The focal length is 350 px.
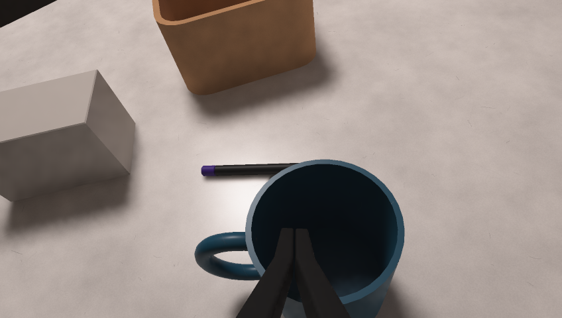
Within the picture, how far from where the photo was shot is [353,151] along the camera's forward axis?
0.954 feet

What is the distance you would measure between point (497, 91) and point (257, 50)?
0.722 ft

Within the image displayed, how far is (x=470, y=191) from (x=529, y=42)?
0.191 meters

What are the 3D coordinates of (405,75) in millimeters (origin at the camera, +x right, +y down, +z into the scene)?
(120, -80, 335)

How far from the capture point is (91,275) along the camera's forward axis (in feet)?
0.843

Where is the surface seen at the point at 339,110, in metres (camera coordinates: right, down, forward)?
(0.054, -0.045, 0.320)

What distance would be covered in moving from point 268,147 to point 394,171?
10.7 cm

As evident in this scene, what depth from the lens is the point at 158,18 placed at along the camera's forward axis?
11.91 inches

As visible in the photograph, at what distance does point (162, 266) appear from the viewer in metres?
0.254

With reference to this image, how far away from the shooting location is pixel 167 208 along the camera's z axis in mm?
283

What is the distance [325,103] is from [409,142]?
0.085 meters

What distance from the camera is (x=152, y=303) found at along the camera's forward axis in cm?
23.9

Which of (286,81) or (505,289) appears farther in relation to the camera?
(286,81)

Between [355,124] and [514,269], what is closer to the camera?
[514,269]

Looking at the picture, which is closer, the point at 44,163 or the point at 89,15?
the point at 44,163

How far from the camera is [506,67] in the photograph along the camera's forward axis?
0.323m

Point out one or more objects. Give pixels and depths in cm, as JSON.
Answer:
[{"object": "mug", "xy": [337, 228], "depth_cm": 24.7}, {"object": "box", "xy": [62, 136], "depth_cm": 25.9}, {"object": "pen", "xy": [244, 169], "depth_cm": 28.5}, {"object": "bin", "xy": [235, 39], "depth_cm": 31.7}]

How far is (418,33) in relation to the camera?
0.369 metres
